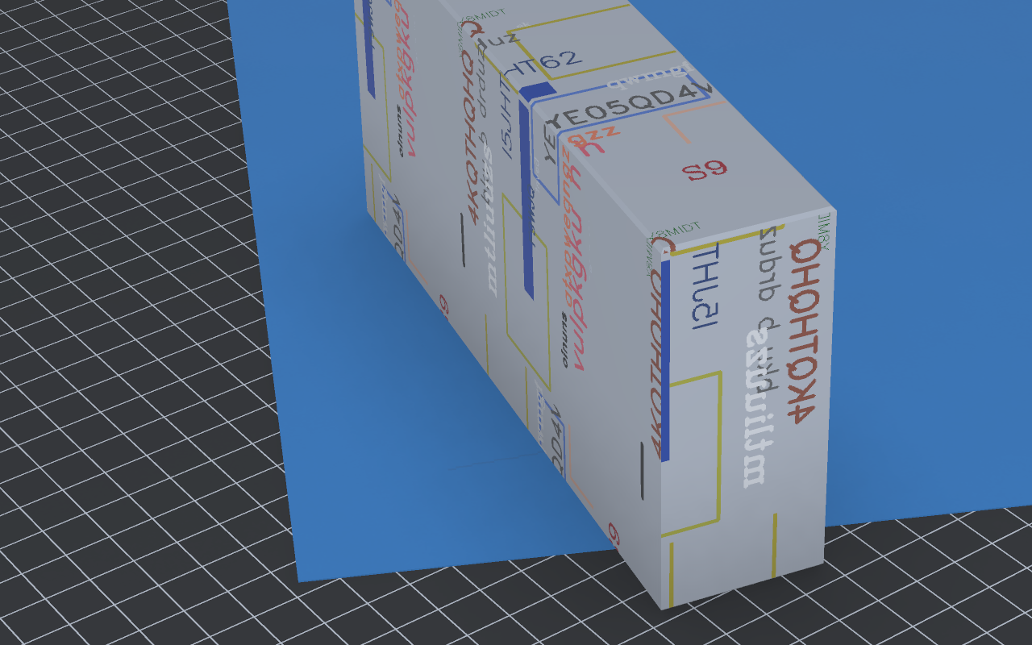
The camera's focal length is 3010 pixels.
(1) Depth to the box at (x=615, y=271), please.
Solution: 57.6 cm
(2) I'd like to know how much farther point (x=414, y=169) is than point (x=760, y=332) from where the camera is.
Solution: 11.3 cm
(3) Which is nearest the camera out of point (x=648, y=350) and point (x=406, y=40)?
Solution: point (x=648, y=350)
